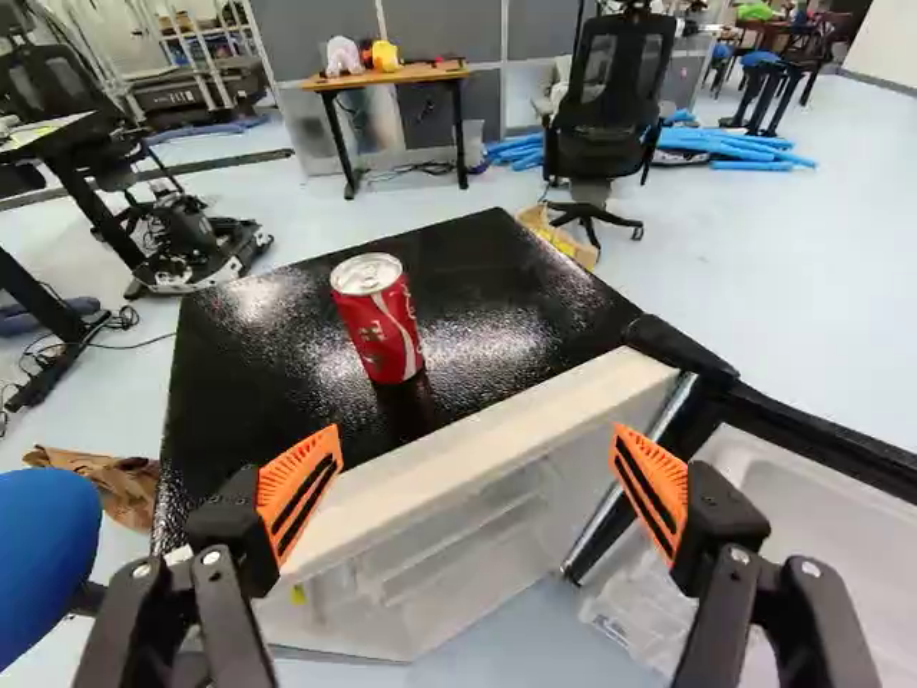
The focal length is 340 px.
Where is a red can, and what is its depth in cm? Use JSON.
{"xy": [370, 293], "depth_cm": 24.2}
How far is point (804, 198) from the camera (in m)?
2.250
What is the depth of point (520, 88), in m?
2.634
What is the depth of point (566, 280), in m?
0.415
